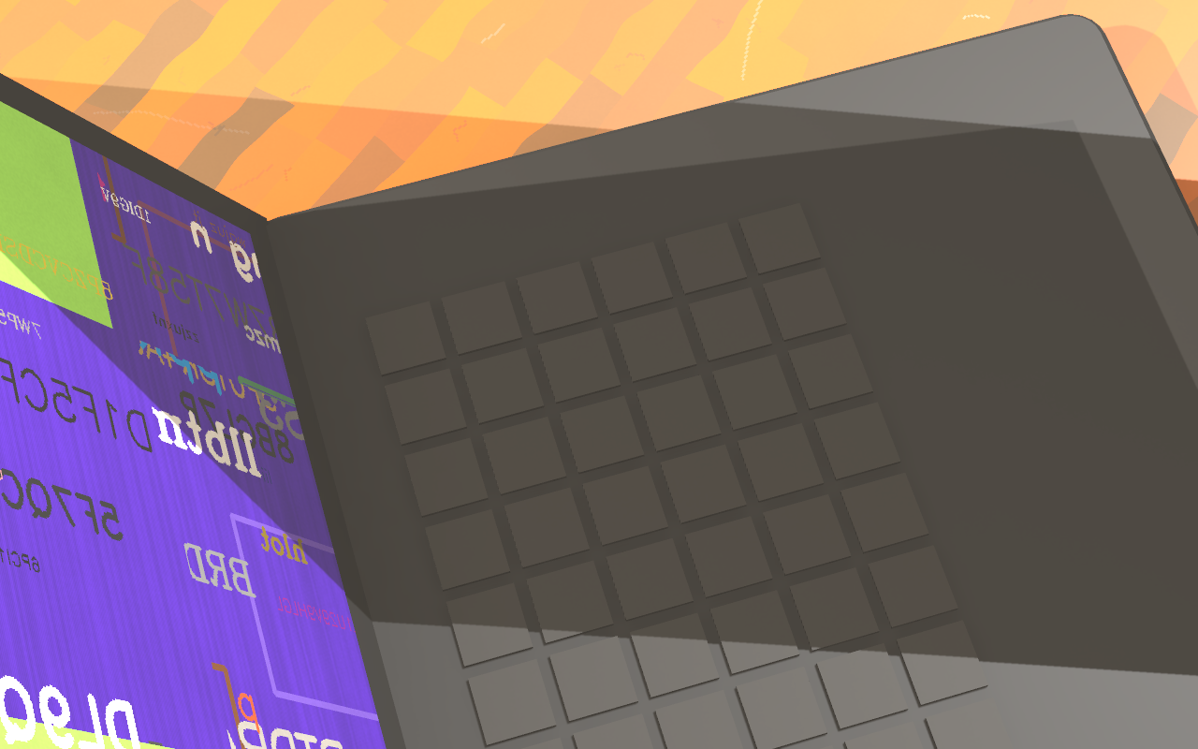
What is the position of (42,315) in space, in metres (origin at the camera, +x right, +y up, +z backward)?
(-0.111, 0.012, -0.444)

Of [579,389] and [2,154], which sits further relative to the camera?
[579,389]

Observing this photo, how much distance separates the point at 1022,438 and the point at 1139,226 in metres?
0.067

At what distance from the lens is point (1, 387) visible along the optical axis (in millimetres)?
420

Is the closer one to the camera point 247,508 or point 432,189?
point 247,508

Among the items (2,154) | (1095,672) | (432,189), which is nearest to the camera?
(2,154)

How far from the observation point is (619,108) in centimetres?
58.1

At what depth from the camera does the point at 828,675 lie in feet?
1.640

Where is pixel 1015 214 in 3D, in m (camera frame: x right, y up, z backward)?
(0.103, 0.040, -0.553)

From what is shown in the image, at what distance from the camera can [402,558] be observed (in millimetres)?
514

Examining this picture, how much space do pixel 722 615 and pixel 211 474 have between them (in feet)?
0.392

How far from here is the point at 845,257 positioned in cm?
54.8

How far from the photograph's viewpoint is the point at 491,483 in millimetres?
522

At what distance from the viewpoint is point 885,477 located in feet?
1.708

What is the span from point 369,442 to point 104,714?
0.138 m

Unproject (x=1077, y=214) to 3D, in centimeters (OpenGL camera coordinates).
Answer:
(11.9, 4.0, -55.2)

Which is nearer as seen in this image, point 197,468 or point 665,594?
point 197,468

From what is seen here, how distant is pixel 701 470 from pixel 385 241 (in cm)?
9.9

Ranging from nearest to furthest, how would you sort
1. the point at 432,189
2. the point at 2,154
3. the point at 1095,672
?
the point at 2,154
the point at 1095,672
the point at 432,189

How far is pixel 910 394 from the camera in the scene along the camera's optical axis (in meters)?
0.531

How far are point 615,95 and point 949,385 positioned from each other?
12.0cm

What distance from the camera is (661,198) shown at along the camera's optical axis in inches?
21.86

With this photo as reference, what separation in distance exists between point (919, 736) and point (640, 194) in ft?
0.498
